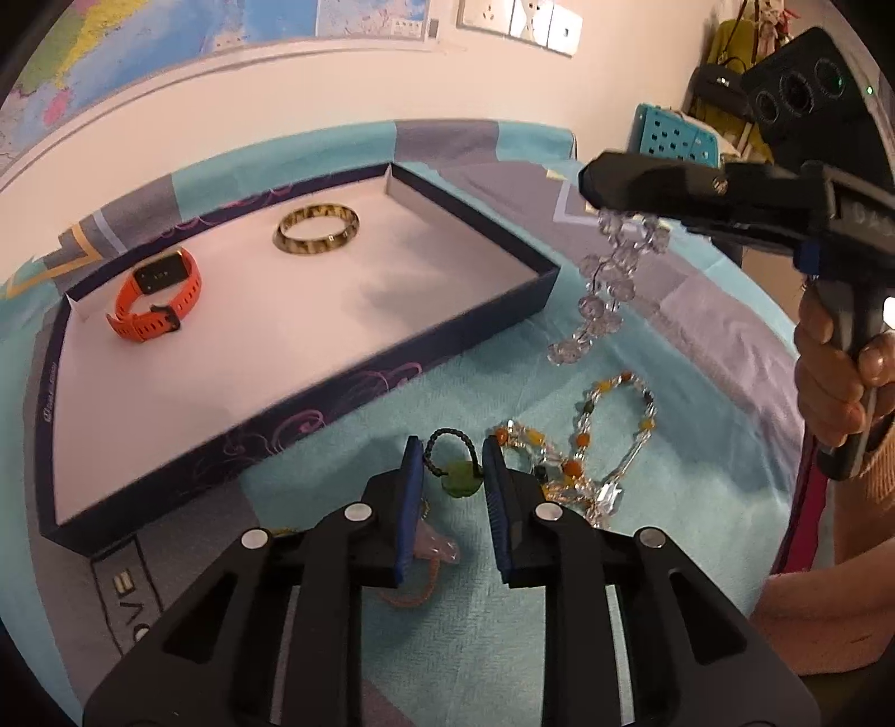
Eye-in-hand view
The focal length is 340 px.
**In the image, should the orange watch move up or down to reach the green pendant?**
down

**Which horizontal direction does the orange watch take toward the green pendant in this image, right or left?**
right

